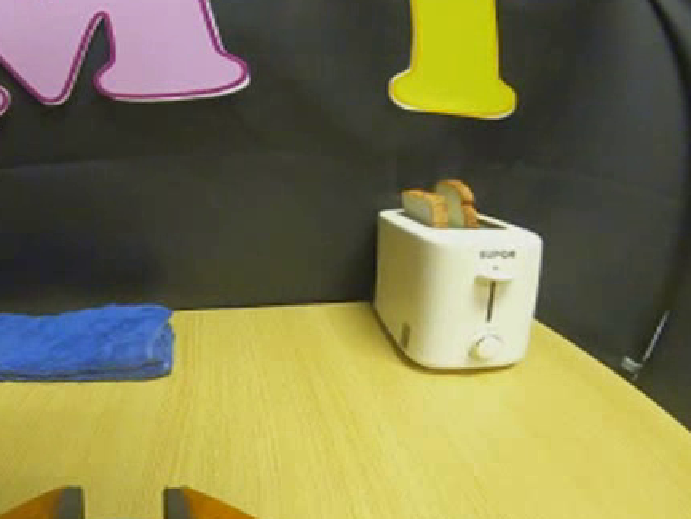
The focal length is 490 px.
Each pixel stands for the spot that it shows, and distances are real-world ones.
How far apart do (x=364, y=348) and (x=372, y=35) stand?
0.391 meters

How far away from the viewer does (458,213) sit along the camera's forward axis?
0.490 metres

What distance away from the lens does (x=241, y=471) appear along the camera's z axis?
0.303 metres

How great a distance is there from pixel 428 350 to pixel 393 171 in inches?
9.36

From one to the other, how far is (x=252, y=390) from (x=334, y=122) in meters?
0.331

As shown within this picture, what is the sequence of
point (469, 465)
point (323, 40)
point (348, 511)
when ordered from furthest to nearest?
1. point (323, 40)
2. point (469, 465)
3. point (348, 511)

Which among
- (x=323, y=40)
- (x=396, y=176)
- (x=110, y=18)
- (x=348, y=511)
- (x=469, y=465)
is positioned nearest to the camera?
(x=348, y=511)

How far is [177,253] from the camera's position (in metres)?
0.537

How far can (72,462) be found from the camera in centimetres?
28.1

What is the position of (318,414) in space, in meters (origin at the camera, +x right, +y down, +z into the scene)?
(-0.017, 0.144, 0.389)

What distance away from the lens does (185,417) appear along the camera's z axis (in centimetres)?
36.3

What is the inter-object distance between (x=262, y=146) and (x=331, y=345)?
25.1 cm

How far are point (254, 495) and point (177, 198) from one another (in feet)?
1.189

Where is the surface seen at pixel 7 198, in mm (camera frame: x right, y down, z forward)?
(-362, -91, 437)

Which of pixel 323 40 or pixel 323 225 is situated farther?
pixel 323 225

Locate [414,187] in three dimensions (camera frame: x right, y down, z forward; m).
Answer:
(0.094, -0.100, 0.587)

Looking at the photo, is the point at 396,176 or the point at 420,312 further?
the point at 396,176

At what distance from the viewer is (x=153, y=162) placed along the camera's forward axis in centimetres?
47.8

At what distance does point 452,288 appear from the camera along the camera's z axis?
1.432 ft

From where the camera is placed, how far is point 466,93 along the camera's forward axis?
0.548 metres

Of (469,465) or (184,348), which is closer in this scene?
(469,465)

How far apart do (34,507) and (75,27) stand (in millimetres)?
476

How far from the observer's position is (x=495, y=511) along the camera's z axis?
0.919 ft
